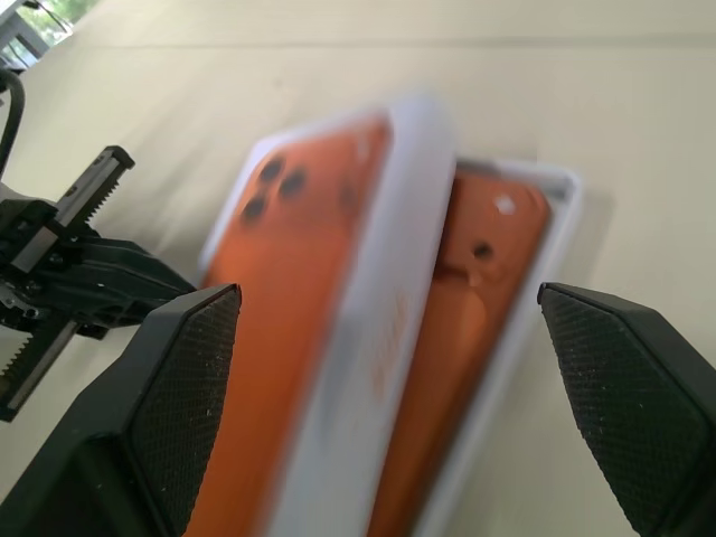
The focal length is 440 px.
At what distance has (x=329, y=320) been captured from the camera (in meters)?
0.131

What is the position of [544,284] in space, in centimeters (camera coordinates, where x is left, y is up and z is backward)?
(-4.5, -0.4, -10.3)

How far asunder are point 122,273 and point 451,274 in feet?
0.408

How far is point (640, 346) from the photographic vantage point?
0.068 metres

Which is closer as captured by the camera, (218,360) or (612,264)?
(218,360)

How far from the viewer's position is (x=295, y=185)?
0.588 ft

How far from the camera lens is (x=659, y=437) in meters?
0.064

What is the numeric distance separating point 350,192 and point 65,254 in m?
0.122

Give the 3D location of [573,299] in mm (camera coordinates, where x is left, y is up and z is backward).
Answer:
(-44, -6, -88)

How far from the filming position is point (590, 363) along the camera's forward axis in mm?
82

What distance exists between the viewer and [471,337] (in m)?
0.141

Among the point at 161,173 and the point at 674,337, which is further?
the point at 161,173

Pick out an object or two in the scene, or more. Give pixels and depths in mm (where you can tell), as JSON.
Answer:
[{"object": "orange phone", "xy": [483, 274], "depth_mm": 150}, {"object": "white box", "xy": [562, 188]}]

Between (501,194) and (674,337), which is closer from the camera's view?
(674,337)

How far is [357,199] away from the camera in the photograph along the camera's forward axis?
152mm

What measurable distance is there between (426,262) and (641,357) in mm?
85

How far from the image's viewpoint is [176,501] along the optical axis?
6.6 cm

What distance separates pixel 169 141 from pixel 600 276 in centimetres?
31.3
